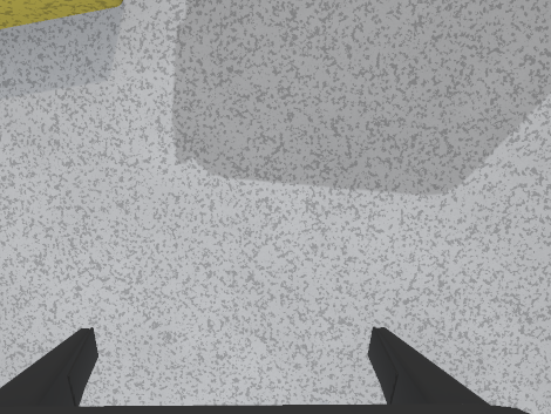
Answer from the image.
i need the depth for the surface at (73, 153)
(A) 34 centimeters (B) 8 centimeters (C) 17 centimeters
(C)
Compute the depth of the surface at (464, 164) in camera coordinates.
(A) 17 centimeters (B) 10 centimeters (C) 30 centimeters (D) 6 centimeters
(A)
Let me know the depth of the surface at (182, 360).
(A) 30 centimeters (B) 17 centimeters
(B)
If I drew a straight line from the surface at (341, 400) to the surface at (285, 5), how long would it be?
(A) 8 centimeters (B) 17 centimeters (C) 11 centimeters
(B)
